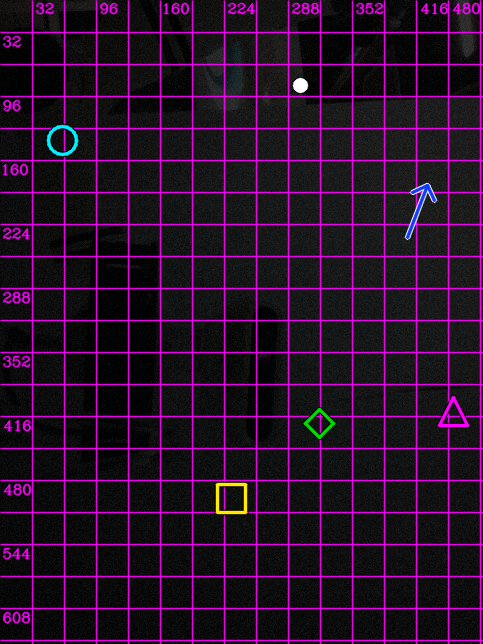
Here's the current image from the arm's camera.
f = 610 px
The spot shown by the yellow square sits 77.4cm from the camera.
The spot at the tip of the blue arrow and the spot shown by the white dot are 503.0cm apart.
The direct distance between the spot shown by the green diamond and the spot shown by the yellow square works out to 14.8cm.
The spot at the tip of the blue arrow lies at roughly 83.8cm from the camera.
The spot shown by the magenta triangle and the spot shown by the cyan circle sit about 61.9cm from each other.
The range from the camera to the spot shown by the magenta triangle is 81.5cm.
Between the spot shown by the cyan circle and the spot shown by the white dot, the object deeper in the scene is the spot shown by the white dot.
